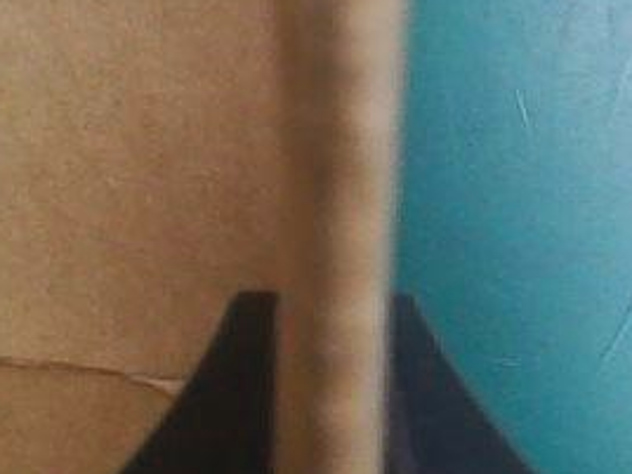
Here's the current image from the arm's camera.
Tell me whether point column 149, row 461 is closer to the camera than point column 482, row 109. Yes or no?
Yes.
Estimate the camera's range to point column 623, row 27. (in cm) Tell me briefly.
Point column 623, row 27 lies at roughly 29.8 cm from the camera.
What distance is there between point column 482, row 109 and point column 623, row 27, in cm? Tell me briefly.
Measured in 3D, the distance from point column 482, row 109 to point column 623, row 27 is 4.2 cm.
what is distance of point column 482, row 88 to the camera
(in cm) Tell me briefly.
Point column 482, row 88 has a depth from the camera of 30.6 cm.
